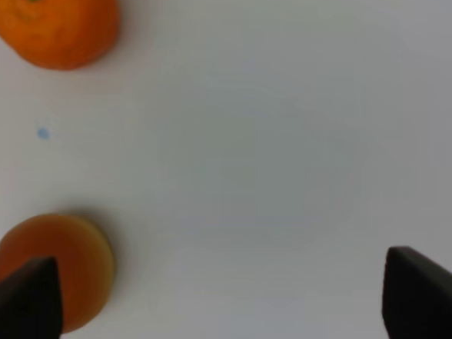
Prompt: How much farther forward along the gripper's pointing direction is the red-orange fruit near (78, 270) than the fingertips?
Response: 4 inches

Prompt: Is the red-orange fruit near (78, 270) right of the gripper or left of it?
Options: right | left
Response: left

